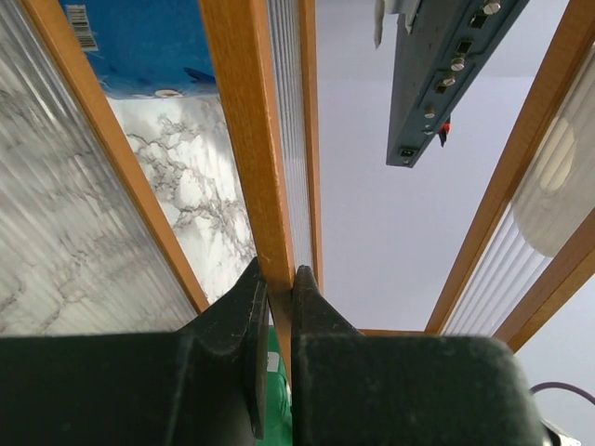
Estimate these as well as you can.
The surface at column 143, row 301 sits 32.8cm from the camera.
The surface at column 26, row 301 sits 20.2cm from the camera.
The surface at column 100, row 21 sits 21.7cm from the camera.
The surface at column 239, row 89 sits 7.3cm from the camera.
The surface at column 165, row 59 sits 22.8cm from the camera.
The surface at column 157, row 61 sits 23.0cm from the camera.
